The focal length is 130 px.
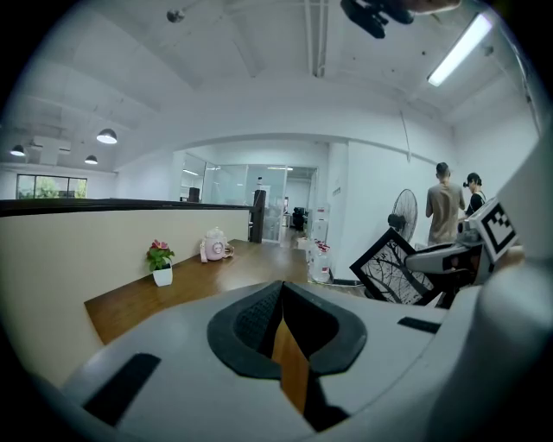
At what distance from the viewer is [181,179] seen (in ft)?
9.332

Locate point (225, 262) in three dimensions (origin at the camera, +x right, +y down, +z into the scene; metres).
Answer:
(-0.284, 0.224, 0.628)

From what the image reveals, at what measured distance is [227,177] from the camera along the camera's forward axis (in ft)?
13.254

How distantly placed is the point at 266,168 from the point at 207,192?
2050 millimetres

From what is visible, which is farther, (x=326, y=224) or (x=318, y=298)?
(x=326, y=224)

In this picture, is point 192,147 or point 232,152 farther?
point 232,152

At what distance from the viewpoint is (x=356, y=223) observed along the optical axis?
65.08 inches

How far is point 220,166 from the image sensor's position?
13.332ft

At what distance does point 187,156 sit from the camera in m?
3.061

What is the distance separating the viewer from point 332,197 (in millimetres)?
2566

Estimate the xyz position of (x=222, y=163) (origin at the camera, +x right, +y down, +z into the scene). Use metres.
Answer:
(-1.918, -1.860, 3.959)

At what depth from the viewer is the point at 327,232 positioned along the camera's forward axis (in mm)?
2704

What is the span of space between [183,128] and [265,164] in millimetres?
2373

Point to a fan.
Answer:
[403,215]

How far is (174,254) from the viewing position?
392 millimetres

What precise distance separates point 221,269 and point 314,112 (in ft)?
7.480

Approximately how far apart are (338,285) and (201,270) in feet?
6.087

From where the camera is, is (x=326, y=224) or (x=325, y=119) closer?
(x=325, y=119)
